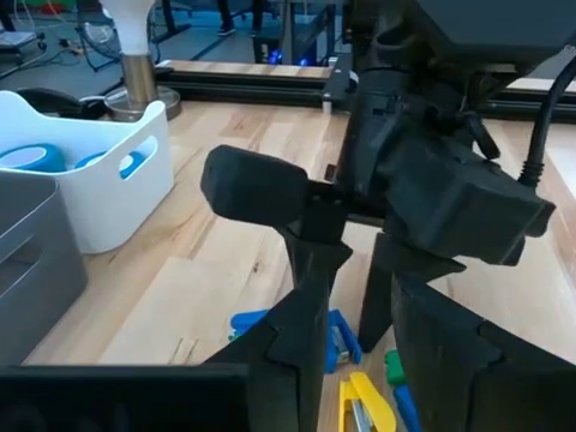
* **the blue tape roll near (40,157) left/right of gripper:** Left.
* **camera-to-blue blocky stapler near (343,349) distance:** 0.239 m.
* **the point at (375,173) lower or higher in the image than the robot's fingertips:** Higher.
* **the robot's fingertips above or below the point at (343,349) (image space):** Above.
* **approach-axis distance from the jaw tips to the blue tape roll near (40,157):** 0.281 m.
